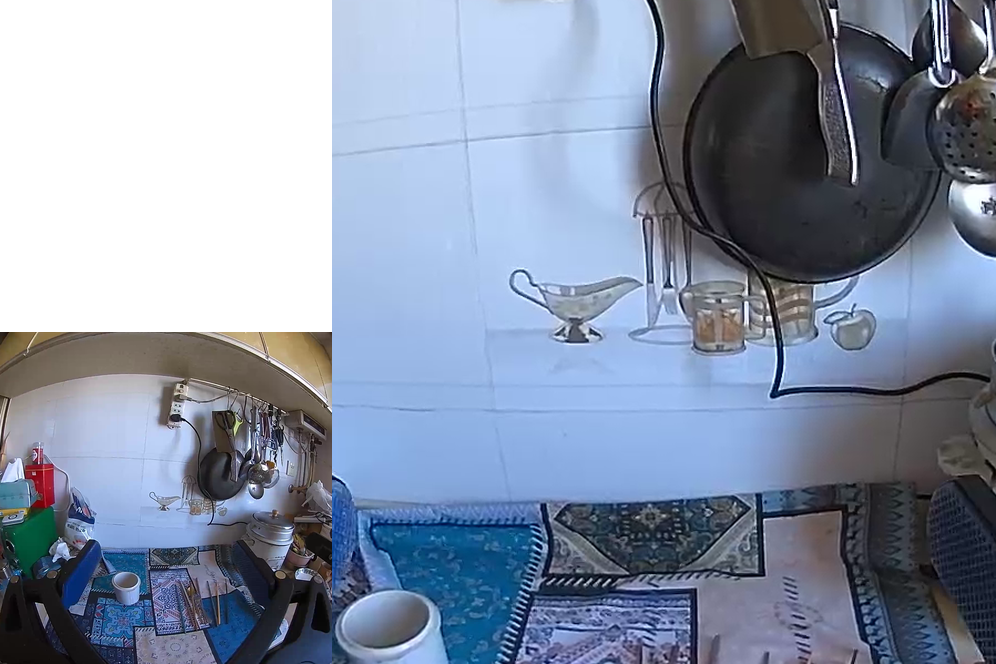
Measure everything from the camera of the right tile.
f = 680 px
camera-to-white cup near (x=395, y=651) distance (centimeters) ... 47.7
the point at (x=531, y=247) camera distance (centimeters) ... 67.5
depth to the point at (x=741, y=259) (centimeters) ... 63.3
